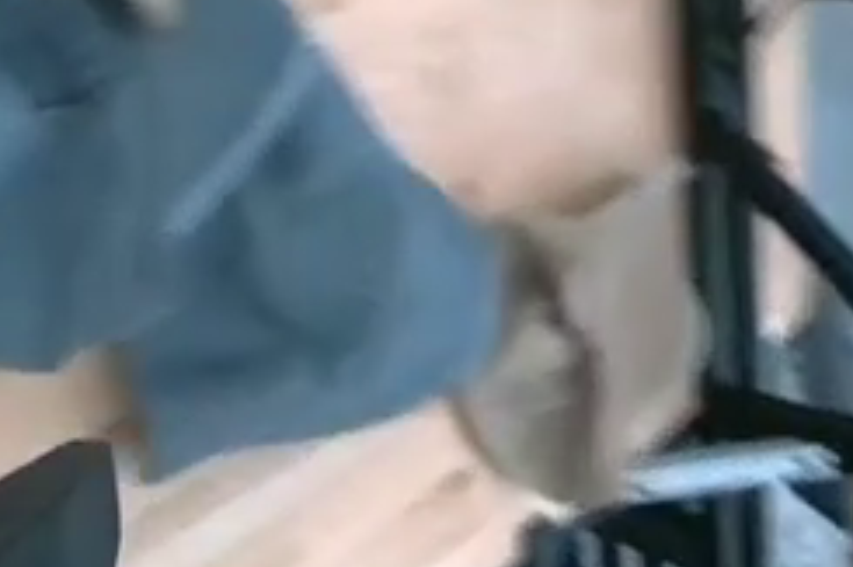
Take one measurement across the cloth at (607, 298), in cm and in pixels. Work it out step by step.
True size ≈ 20.8 cm
Edge pixels: (547, 494), (644, 178)
Apparent size = √((644 − 547)² + (494 − 178)²) = 331 px
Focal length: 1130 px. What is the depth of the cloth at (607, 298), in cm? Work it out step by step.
Distance = focal length × true size ÷ apparent size = 1130 × 20.8 ÷ 331 = 71.0 cm
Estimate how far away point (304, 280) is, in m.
0.51
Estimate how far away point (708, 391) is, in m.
0.86
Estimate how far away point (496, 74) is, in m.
0.63
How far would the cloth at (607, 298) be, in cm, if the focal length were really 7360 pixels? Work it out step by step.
Distance = focal length × true size ÷ apparent size = 7360 × 20.8 ÷ 331 = 462.5 cm
